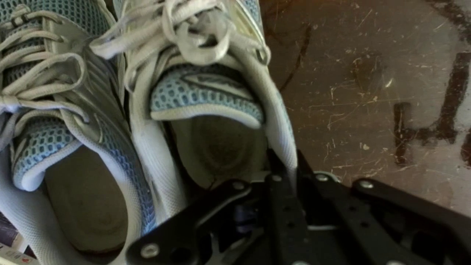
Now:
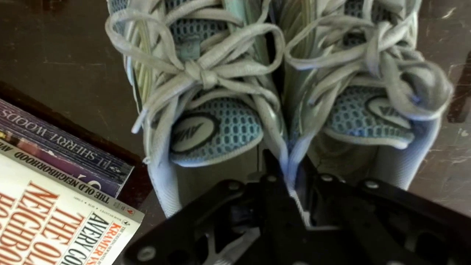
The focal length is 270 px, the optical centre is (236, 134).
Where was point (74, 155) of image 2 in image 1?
out of view
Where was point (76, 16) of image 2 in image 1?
out of view
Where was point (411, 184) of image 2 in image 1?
hidden
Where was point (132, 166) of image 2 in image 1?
hidden
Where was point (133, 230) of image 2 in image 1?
out of view
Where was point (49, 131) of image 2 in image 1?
out of view
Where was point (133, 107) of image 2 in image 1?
hidden
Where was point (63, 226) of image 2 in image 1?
out of view
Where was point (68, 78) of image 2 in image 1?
out of view
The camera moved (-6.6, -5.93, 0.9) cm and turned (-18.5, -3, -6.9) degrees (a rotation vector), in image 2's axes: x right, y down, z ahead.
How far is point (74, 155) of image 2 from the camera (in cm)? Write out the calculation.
Same point in image 1: out of view, so can't triangulate
Depth ≈ 22.4 cm
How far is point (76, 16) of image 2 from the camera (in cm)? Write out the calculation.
Same point in image 1: out of view, so can't triangulate
Depth ≈ 20.8 cm
